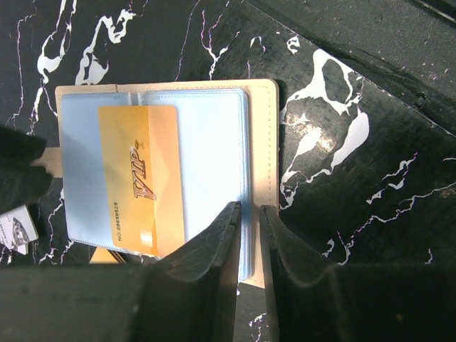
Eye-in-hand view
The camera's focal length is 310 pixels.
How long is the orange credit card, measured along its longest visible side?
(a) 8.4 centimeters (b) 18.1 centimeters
a

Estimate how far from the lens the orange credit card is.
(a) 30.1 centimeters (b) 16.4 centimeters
b

